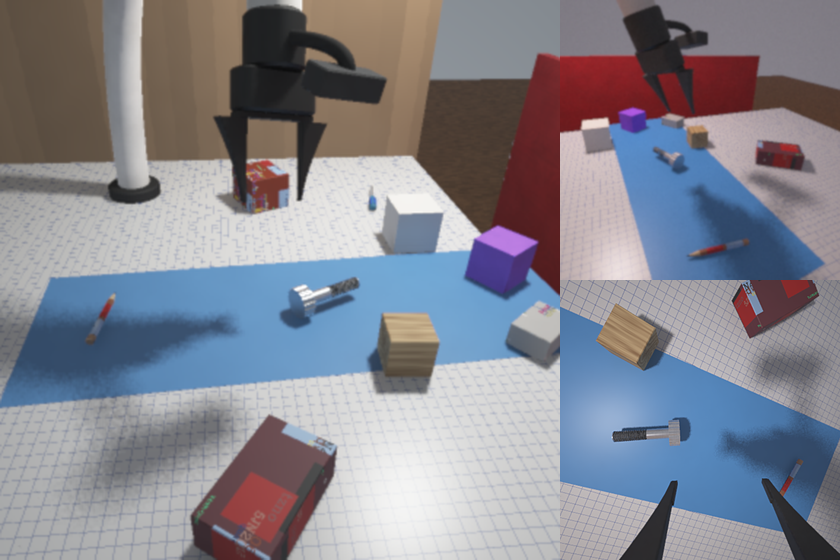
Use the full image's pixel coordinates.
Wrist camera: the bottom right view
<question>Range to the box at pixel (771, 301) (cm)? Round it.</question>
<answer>23</answer>
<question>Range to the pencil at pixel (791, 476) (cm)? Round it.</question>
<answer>30</answer>
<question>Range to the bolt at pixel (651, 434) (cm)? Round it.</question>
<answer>23</answer>
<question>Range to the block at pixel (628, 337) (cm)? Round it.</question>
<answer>20</answer>
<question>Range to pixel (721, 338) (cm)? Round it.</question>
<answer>26</answer>
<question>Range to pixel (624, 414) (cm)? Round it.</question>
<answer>25</answer>
